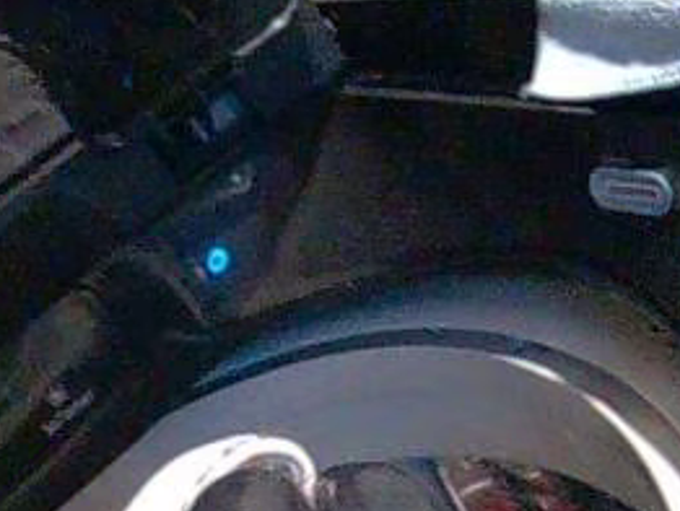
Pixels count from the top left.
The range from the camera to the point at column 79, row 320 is 0.519m.
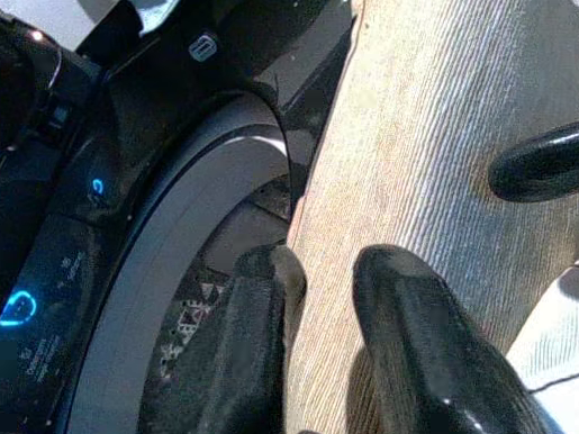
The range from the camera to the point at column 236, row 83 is 0.375m.
